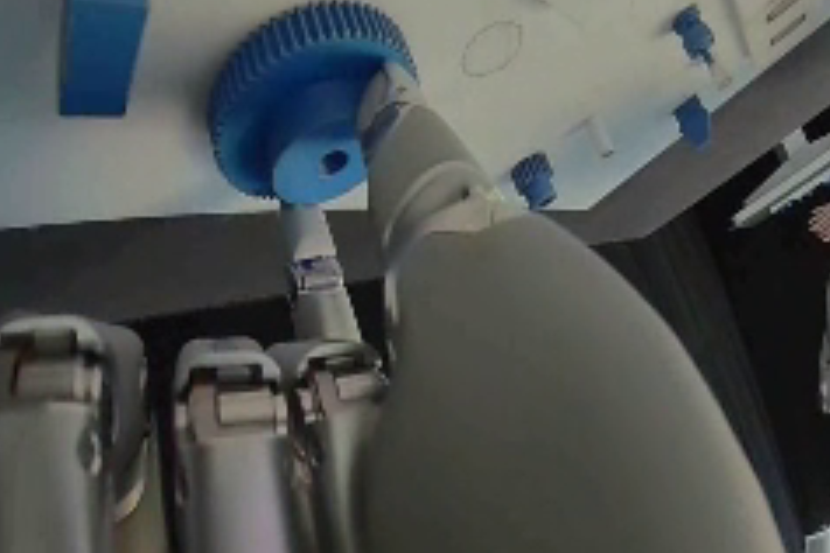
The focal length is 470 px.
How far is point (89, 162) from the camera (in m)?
0.108
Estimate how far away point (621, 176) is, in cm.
35.0
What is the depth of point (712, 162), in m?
0.463
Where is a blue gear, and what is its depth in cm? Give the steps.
Location: (285, 110)
Edges: (257, 193), (353, 2)
Apparent size = √((353 - 257)² + (193 - 2)²) = 214 px
Real size ≈ 5.6 cm
Depth = focal length × real size / apparent size = 470 × 5.6 / 214 = 12.3 cm
